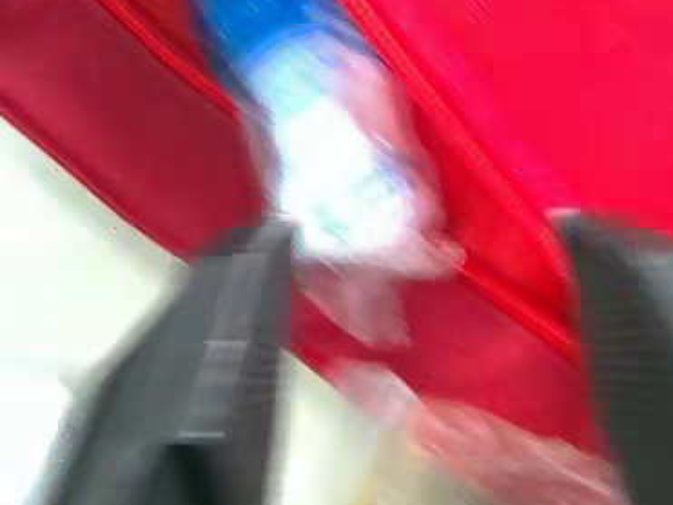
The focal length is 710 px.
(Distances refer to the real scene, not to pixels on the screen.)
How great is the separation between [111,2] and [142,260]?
5.9cm

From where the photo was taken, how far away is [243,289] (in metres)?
0.079

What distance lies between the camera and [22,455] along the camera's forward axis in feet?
0.466

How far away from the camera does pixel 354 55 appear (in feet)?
0.436

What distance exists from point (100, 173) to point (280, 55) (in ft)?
0.165

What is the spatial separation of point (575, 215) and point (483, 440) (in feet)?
0.204

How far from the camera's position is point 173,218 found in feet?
0.506

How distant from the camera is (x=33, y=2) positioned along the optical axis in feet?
0.512

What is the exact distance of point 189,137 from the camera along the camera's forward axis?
6.16 inches

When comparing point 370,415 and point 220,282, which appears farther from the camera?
point 370,415

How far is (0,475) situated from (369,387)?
7.4 cm

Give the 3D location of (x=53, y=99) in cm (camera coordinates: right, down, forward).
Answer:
(-6.3, -3.4, 15.5)

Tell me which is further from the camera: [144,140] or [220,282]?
[144,140]

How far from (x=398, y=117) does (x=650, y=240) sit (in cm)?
6.7

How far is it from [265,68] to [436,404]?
76 mm

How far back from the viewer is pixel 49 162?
154 mm

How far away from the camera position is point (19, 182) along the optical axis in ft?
0.502

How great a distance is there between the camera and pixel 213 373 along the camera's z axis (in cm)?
6.7

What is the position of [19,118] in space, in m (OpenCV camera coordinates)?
(-0.069, -0.029, 0.153)

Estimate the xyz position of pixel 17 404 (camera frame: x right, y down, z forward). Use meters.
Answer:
(-0.064, 0.030, 0.144)
